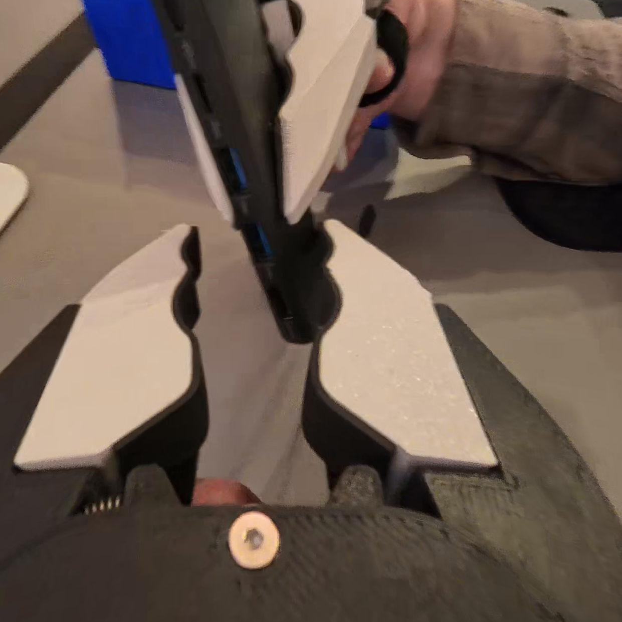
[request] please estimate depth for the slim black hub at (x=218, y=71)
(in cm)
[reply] In this image, the depth of the slim black hub at (x=218, y=71) is roughly 7.7cm.
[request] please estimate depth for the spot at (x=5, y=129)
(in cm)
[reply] In this image, the depth of the spot at (x=5, y=129) is roughly 28.1cm.
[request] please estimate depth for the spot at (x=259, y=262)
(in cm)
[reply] In this image, the depth of the spot at (x=259, y=262) is roughly 11.2cm.
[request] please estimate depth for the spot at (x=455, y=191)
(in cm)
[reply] In this image, the depth of the spot at (x=455, y=191) is roughly 34.6cm.
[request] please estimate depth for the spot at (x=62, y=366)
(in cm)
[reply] In this image, the depth of the spot at (x=62, y=366) is roughly 7.3cm.
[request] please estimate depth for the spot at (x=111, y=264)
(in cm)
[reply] In this image, the depth of the spot at (x=111, y=264) is roughly 25.1cm.
